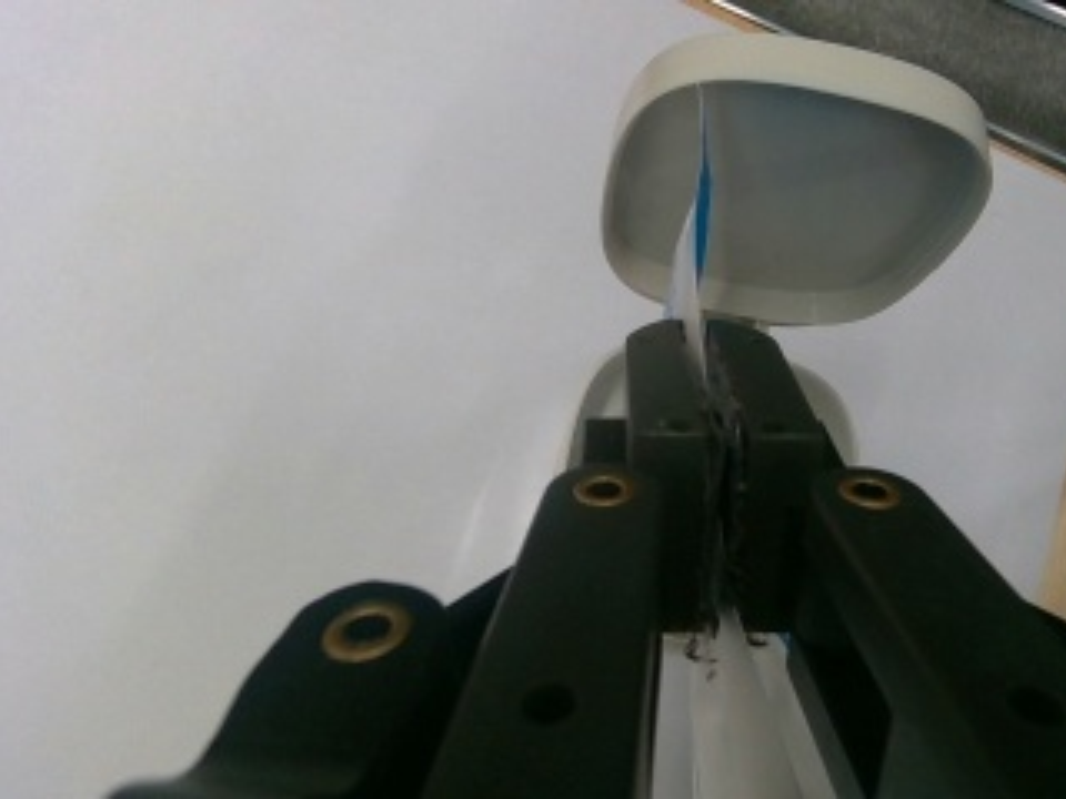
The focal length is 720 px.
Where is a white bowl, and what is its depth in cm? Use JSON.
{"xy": [797, 201], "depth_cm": 15.3}
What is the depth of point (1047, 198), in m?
0.357
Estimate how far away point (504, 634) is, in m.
0.059
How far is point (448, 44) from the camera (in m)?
0.336
